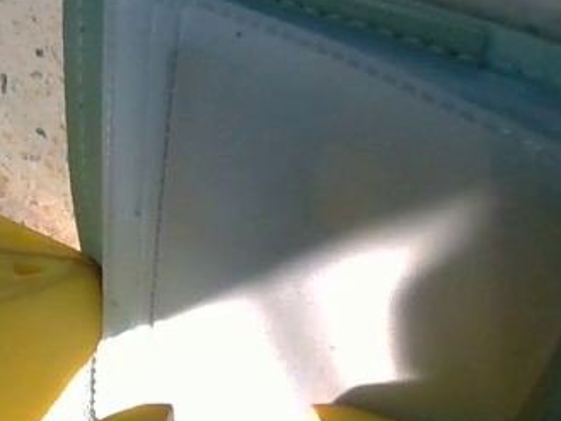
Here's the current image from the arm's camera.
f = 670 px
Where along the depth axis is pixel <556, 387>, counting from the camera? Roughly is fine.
About 7 centimeters.
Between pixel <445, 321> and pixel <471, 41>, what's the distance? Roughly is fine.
About 3 centimeters.
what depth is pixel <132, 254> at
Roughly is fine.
About 10 centimeters.
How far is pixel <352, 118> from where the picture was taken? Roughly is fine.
About 7 centimeters.
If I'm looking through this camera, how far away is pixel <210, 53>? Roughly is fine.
About 8 centimeters.
